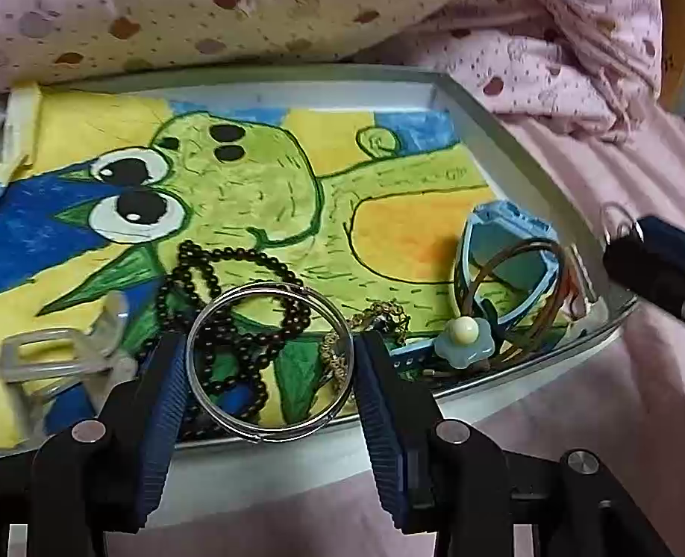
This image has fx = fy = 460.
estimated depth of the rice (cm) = can't see any rice
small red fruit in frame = no
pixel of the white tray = [526, 172]
